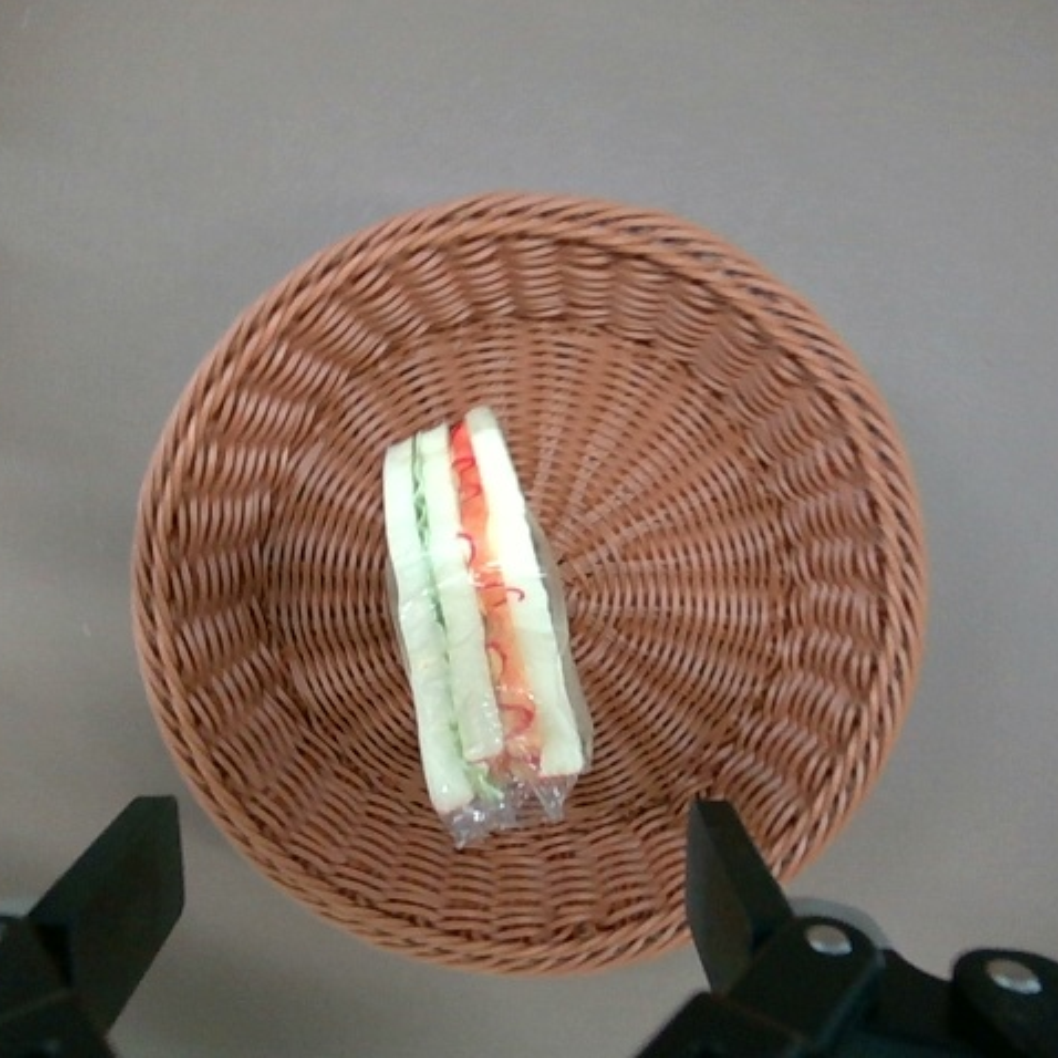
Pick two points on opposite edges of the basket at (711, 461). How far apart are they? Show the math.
Physical size ≈ 29.0 cm
Edges: (193, 791), (861, 373)
Apparent size = √((861 - 193)² + (791 - 373)²) = 788 px
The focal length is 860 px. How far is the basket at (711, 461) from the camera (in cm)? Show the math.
Depth = focal length · physical size / apparent size = 860 · 29.0 / 788 = 31.6 cm
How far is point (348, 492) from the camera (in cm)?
35.4
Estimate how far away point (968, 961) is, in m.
0.099
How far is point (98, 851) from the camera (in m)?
0.126
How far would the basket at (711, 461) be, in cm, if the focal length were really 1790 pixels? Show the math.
Depth = focal length · physical size / apparent size = 1790 · 29.0 / 788 = 65.9 cm
